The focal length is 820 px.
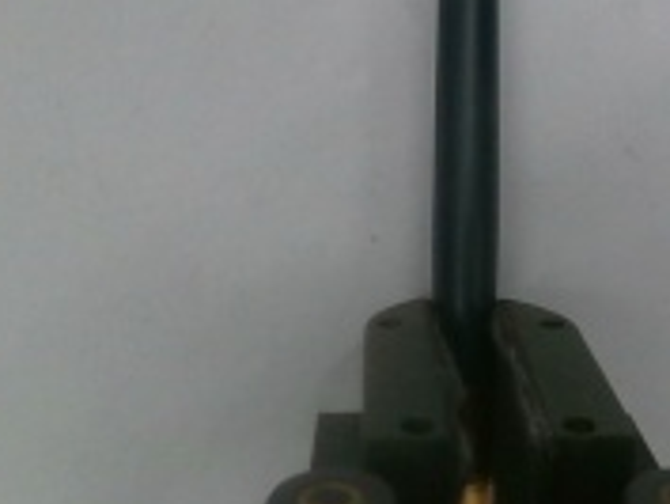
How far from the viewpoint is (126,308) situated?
118 millimetres

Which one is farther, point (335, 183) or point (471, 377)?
point (335, 183)

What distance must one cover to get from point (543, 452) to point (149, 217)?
0.067 m

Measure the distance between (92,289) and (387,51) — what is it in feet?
0.174

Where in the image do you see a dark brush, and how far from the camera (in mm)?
(463, 92), 93 mm

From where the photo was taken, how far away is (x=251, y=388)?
11.8 cm

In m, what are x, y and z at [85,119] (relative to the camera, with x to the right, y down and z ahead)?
(-0.034, -0.018, 0.117)

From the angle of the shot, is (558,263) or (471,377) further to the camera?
(558,263)

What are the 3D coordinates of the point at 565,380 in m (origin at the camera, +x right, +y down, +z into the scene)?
(0.023, 0.013, 0.080)

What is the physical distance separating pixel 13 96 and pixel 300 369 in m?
0.054

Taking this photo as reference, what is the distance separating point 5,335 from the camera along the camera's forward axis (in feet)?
0.390

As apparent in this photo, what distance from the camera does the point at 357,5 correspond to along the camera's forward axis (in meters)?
0.115

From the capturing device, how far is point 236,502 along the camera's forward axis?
119 millimetres

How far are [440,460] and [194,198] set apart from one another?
59 millimetres

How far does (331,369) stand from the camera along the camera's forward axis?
0.387 feet

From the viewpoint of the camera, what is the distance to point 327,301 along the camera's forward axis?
4.62 inches

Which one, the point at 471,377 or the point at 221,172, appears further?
the point at 221,172

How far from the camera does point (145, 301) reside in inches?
4.64
